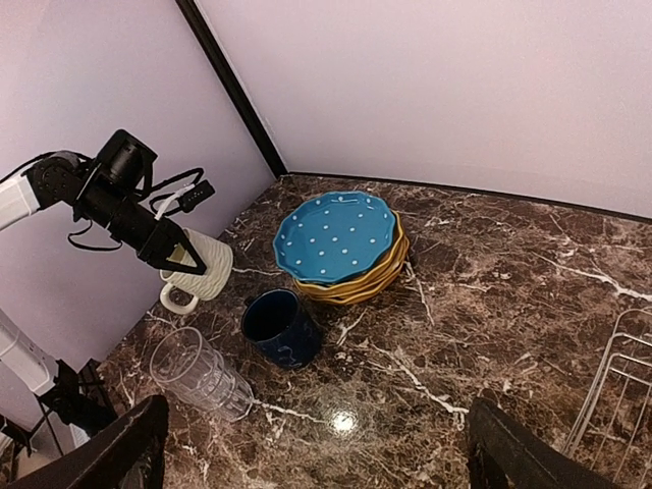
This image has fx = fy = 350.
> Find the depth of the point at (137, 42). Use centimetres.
It's roughly 63.2 centimetres from the lens.
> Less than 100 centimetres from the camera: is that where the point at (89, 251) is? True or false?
True.
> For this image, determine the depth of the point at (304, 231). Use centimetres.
58.6 centimetres from the camera.
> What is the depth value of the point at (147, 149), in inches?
The camera is 15.8 inches from the point at (147, 149).
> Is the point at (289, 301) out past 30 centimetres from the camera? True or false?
True.
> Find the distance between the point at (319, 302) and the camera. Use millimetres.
It's 552 millimetres away.
